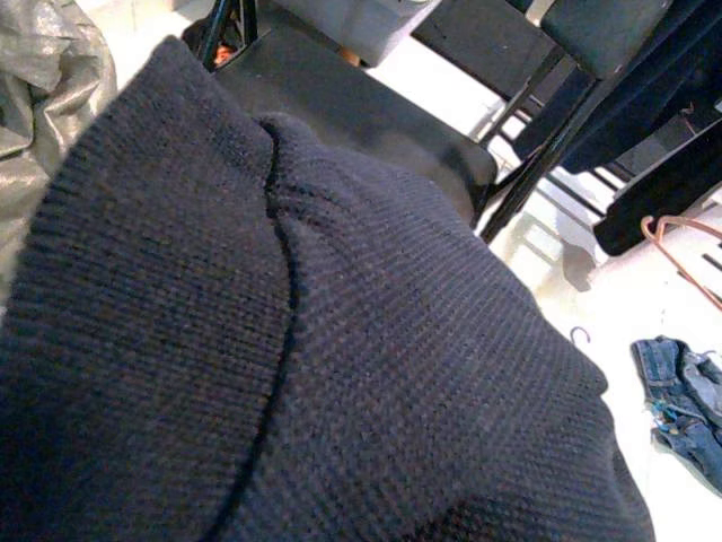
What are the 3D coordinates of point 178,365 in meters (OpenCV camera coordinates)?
(-0.025, 0.012, 0.059)

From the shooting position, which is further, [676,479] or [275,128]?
[676,479]

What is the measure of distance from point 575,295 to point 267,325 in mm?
1370

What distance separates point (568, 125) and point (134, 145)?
0.591 meters

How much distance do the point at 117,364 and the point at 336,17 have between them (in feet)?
3.727

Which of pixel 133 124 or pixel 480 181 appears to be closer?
pixel 133 124

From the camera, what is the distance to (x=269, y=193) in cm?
7.0

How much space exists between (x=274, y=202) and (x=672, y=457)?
138.8 centimetres

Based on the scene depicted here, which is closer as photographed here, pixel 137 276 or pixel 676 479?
pixel 137 276

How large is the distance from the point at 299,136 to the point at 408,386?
4.6 centimetres

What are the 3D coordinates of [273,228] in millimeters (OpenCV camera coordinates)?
(-14, -6, 67)

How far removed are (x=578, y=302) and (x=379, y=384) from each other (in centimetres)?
135.5

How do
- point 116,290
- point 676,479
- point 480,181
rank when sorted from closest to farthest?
point 116,290 < point 480,181 < point 676,479

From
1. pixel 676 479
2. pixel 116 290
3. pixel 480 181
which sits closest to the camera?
pixel 116 290

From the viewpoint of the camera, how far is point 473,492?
64 mm

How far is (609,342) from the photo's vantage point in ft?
4.105

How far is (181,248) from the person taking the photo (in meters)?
0.061

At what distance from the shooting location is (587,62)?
513mm

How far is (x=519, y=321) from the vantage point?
0.271 ft

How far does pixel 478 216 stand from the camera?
661mm

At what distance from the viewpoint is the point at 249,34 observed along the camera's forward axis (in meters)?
0.648

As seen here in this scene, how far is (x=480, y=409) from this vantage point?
6.7 cm

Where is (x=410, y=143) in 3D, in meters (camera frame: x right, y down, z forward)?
(0.058, -0.185, 0.676)
